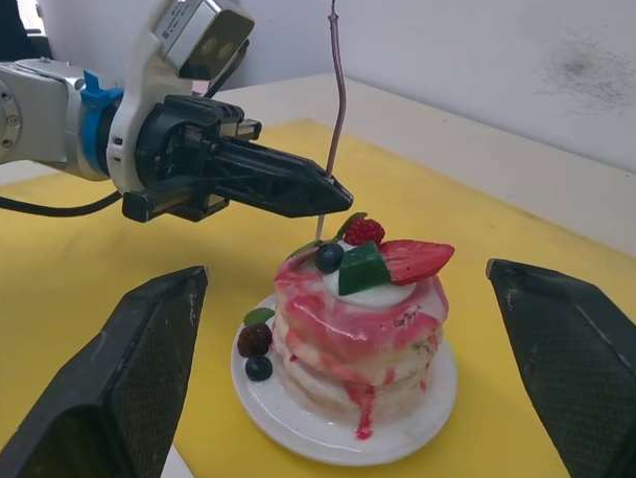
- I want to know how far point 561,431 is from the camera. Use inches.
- 2.9 in
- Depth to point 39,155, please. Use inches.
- 9.1 in
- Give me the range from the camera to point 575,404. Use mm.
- 70 mm
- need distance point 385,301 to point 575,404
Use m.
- 0.103 m
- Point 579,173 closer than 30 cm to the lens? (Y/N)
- N
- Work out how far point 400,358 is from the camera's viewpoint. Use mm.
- 175 mm
